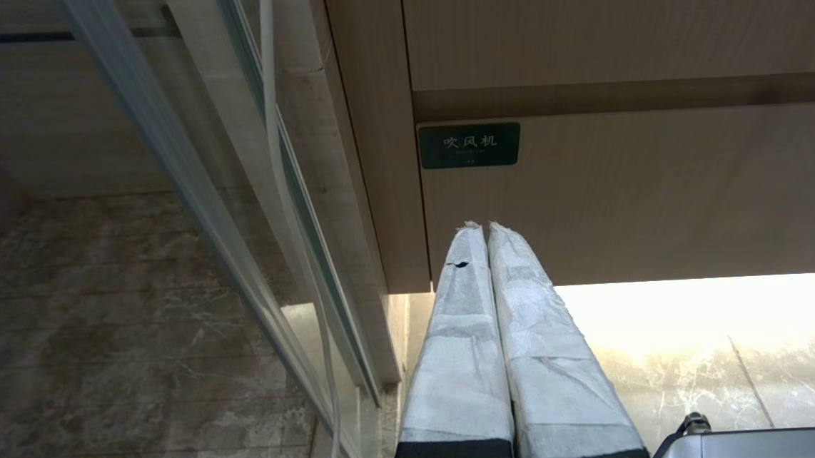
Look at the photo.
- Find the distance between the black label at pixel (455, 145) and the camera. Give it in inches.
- approx. 18.2 in
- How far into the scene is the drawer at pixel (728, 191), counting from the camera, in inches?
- approx. 20.6 in
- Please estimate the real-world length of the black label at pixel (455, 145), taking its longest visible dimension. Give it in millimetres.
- approx. 100 mm
